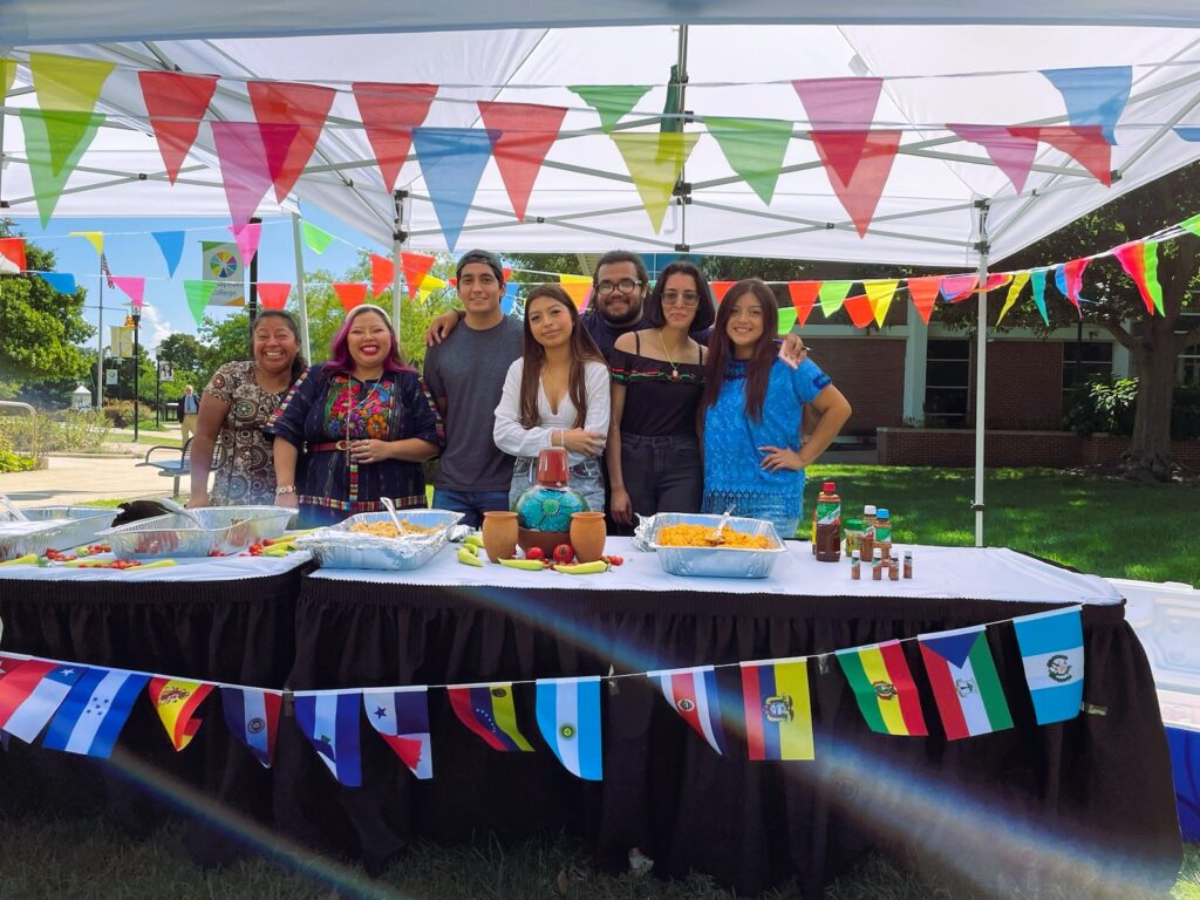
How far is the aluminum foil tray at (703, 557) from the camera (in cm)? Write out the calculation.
Endpoints: (649, 544), (784, 549)
Physical span ≈ 33.2 cm
Apparent span = sqrt((784 - 649)^2 + (549 - 544)^2) = 135 px
Focal length ≈ 800 px
Depth = focal length * physical span / apparent span = 800 * 33.2 / 135 = 196.7 cm
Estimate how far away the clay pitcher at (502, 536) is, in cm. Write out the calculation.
Endpoints: (496, 511), (496, 562)
Physical span ≈ 13.2 cm
Apparent span = 562 - 511 = 51 px
Depth = focal length * physical span / apparent span = 800 * 13.2 / 51 = 207.1 cm
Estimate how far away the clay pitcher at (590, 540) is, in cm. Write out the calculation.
Endpoints: (587, 511), (587, 562)
Physical span ≈ 13.1 cm
Apparent span = 562 - 511 = 51 px
Depth = focal length * physical span / apparent span = 800 * 13.1 / 51 = 205.5 cm
